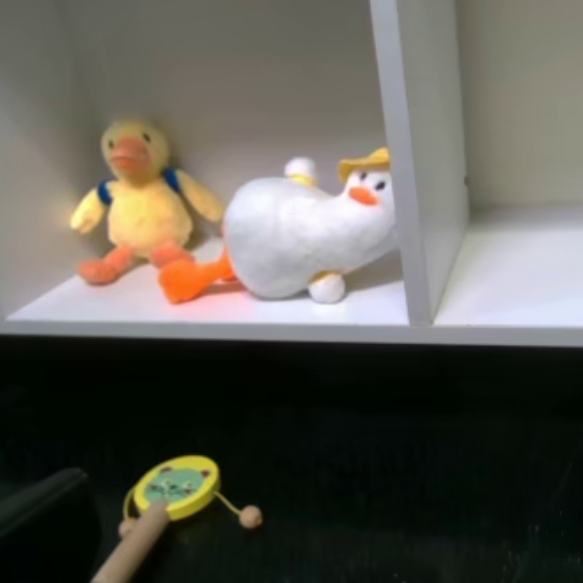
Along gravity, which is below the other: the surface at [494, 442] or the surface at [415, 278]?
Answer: The surface at [494, 442].
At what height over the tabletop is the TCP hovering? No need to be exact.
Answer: 0.18 m.
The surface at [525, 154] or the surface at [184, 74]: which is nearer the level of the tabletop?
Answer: The surface at [525, 154].
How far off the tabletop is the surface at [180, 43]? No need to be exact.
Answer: 0.25 m.
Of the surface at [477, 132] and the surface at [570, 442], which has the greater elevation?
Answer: The surface at [477, 132].
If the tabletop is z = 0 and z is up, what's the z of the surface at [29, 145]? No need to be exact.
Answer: 0.20 m.
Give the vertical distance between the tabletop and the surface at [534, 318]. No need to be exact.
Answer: 0.09 m.
